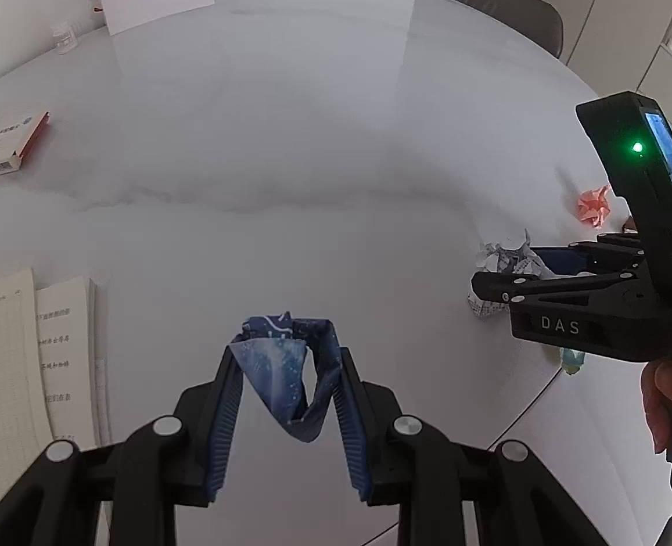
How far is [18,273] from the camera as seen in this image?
18.7cm

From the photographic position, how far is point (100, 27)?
426 mm

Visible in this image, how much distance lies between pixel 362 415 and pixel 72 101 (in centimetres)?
45.7

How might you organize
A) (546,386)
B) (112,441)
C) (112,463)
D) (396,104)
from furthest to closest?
(396,104), (546,386), (112,441), (112,463)

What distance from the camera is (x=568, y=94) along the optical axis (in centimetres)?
47.3

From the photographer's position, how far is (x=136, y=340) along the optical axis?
0.637 ft

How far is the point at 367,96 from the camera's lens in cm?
34.7

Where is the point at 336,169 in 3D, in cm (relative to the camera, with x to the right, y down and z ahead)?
(0.1, -8.4, 28.4)

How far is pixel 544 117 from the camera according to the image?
1.317 feet

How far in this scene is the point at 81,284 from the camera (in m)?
0.19

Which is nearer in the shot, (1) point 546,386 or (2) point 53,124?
(1) point 546,386

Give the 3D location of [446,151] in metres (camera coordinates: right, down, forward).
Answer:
(0.108, -0.114, 0.317)

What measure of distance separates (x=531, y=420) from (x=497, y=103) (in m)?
0.37

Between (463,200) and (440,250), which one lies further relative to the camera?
(463,200)

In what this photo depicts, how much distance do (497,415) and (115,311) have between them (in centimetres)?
25.9

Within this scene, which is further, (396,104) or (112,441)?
(396,104)

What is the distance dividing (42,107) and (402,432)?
1.655 ft

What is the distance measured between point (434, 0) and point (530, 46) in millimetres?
235

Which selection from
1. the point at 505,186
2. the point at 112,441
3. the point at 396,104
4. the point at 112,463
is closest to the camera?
the point at 112,463

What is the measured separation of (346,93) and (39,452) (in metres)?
0.41

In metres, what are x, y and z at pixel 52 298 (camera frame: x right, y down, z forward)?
(-0.190, 0.018, 0.187)

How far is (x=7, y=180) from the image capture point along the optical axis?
0.24 meters

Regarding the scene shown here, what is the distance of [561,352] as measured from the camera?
8.71 inches
